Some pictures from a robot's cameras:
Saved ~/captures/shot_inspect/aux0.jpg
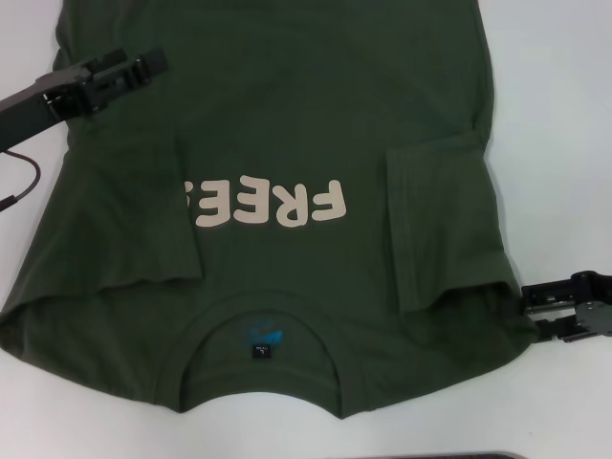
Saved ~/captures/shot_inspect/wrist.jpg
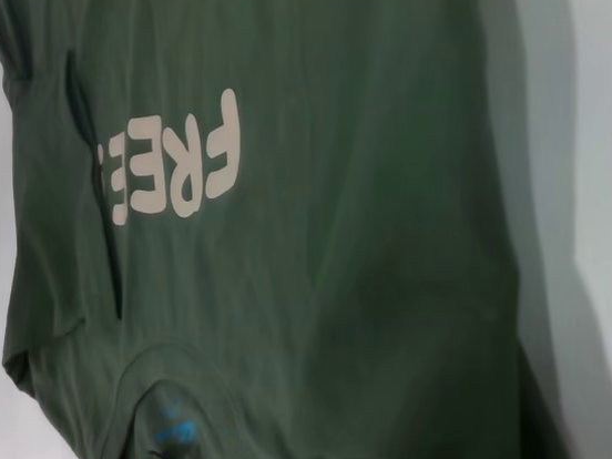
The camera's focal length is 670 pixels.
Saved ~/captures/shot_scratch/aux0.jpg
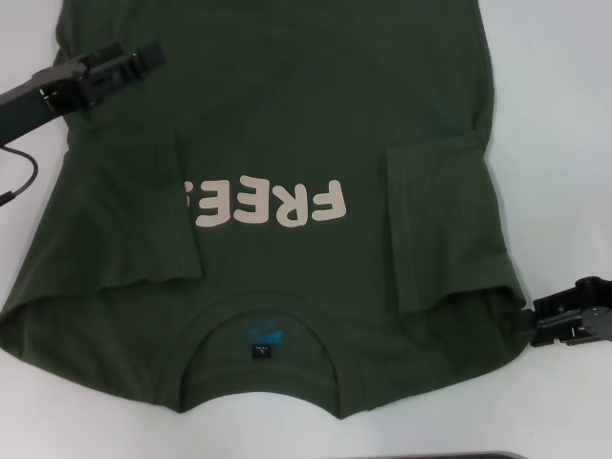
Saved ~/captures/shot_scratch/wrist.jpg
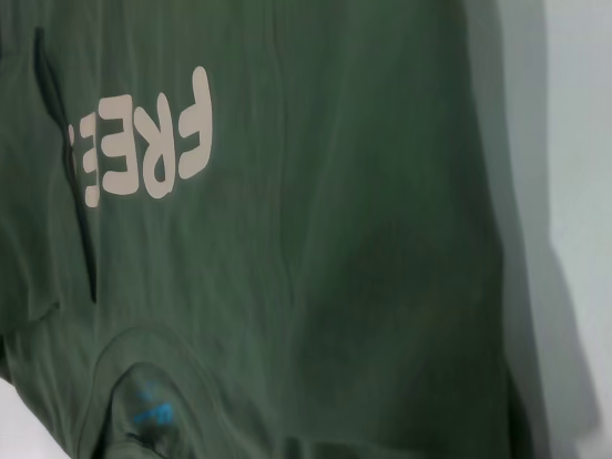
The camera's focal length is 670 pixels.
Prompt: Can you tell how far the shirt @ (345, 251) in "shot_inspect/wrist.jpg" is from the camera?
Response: Roughly 0.231 meters from the viewpoint.

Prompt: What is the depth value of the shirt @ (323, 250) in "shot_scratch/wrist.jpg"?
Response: Somewhere near 0.229 meters.

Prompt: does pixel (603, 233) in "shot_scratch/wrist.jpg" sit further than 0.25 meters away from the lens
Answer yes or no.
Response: no

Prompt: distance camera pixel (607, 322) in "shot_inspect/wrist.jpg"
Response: It's roughly 0.180 meters from the lens.

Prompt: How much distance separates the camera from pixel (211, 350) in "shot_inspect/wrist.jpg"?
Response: Depth: 0.341 meters.

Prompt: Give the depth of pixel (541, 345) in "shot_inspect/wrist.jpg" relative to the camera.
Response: Close to 0.195 meters.

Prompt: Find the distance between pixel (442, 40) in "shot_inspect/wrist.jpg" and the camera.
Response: I'd say 0.212 meters.

